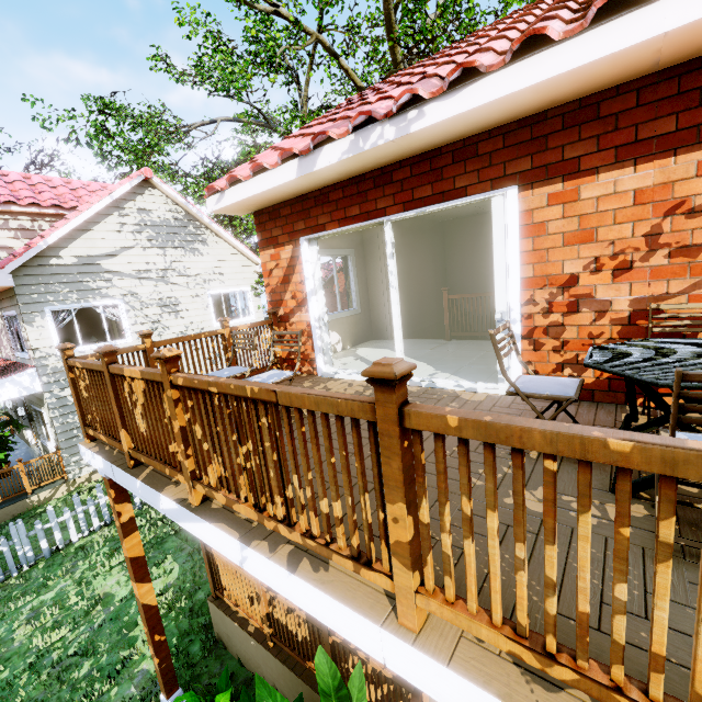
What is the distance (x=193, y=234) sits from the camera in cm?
1320

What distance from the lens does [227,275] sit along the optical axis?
566 inches

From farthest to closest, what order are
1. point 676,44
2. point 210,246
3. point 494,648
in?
point 210,246
point 676,44
point 494,648

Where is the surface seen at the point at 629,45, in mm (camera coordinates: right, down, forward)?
(1823, -2002, 2301)

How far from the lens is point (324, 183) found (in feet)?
15.1

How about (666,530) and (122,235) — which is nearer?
(666,530)

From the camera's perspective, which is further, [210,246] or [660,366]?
[210,246]

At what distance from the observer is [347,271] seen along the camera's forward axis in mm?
26875

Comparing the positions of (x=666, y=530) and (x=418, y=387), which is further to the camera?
(x=418, y=387)

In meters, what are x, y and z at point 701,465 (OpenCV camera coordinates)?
(0.76, 0.25, 0.77)

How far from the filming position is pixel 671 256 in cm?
285

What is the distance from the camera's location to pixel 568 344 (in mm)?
3434

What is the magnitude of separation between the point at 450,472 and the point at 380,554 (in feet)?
2.93

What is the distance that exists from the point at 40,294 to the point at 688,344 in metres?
13.3

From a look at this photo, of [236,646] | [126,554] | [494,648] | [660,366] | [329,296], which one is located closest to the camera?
[494,648]

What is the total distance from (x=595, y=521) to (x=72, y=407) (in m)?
12.9

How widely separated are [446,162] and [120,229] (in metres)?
11.5

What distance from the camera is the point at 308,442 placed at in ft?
10.6

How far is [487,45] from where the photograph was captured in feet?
10.3

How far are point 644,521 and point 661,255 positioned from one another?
7.31ft

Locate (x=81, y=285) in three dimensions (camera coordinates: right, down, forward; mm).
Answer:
(-8091, -1961, 10547)

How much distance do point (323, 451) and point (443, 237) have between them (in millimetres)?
8837

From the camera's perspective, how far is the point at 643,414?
9.85 ft
